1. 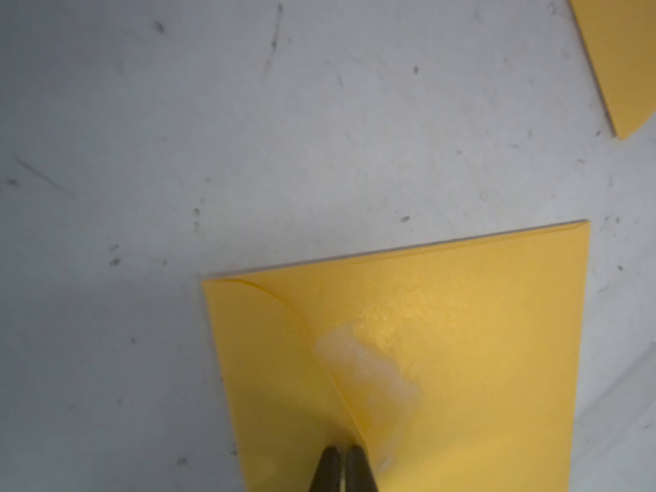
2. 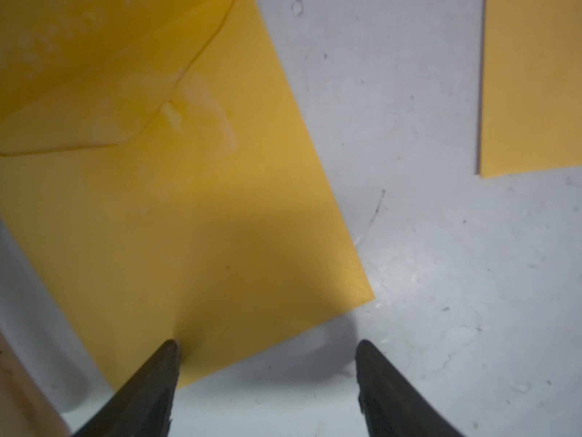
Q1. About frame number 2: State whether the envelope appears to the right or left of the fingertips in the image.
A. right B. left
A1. B. left

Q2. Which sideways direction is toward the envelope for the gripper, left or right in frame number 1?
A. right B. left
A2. A. right

